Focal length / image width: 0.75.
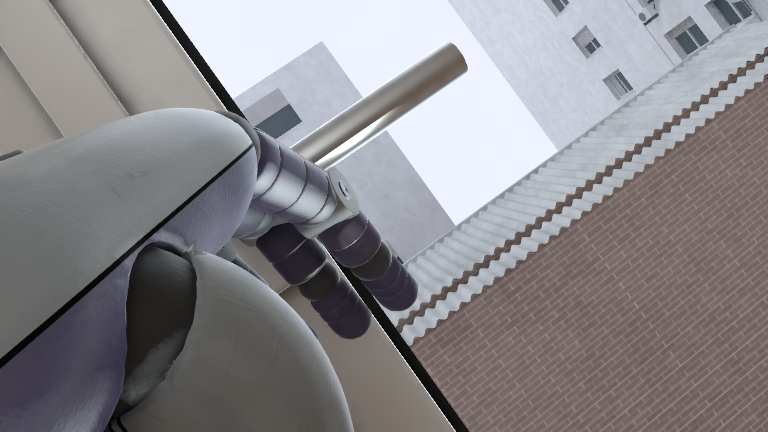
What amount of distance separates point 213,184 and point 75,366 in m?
0.05

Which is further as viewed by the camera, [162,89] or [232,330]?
[162,89]

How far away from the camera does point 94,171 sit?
0.08 meters

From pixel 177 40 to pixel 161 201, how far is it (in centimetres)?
25.2

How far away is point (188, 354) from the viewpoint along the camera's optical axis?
0.08 metres

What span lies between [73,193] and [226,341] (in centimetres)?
2.8

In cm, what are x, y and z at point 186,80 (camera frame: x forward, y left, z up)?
(30.4, 10.4, 7.1)

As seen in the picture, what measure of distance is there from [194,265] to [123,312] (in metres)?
0.01

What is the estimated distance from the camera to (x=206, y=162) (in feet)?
0.34

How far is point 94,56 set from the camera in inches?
11.88

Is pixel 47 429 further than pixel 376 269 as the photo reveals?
No

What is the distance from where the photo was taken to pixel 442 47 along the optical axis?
26.1 centimetres

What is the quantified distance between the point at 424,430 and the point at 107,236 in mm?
253

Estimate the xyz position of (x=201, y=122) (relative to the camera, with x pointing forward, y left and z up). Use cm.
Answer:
(11.5, 3.6, 1.9)

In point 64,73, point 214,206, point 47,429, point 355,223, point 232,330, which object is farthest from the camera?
point 64,73

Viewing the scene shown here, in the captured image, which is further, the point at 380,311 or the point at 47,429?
the point at 380,311

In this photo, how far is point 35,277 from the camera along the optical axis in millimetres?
62

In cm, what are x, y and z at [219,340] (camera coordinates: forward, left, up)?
(7.9, 2.3, -1.7)

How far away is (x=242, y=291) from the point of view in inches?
3.35

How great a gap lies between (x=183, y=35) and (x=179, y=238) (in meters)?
0.27

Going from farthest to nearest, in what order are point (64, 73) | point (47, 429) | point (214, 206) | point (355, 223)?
point (64, 73) > point (355, 223) > point (214, 206) > point (47, 429)

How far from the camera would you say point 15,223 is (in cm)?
6.6

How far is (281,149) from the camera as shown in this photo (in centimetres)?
14.9
